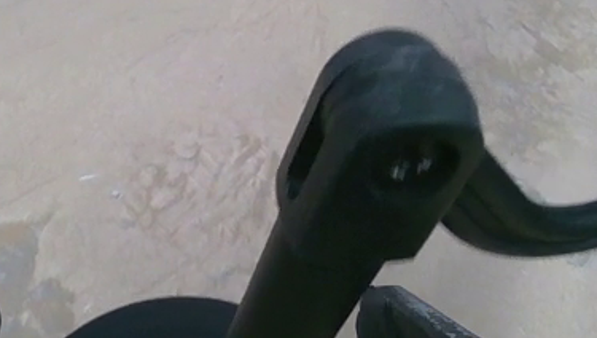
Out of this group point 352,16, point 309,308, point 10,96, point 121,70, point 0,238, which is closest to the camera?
point 309,308

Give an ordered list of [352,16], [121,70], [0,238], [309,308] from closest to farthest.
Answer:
[309,308], [0,238], [121,70], [352,16]

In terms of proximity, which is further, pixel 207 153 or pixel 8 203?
pixel 207 153

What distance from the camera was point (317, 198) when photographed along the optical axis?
0.285ft

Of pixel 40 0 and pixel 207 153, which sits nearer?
pixel 207 153

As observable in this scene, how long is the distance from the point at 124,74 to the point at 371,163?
0.234m

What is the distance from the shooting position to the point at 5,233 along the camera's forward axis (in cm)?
22.3

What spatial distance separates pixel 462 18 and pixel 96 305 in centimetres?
28.1

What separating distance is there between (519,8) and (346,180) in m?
0.387

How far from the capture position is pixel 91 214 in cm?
24.0

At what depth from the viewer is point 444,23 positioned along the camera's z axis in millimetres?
398

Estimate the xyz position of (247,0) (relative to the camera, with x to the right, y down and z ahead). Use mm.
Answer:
(-27, -87, 358)

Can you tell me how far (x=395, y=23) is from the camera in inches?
15.15

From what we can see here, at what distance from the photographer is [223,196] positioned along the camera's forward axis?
26.4 cm

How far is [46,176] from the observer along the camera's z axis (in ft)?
0.803

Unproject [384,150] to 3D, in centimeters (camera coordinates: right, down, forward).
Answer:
(1.0, -0.2, 8.0)

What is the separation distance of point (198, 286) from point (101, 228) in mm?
40

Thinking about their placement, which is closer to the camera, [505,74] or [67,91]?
[67,91]

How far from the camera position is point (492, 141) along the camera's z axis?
13.28 inches

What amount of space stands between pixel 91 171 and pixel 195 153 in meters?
0.043

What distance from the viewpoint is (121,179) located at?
0.254 metres

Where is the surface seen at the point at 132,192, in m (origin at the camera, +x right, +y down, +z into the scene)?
(-0.062, 0.009, 0.252)

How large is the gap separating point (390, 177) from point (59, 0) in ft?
0.903
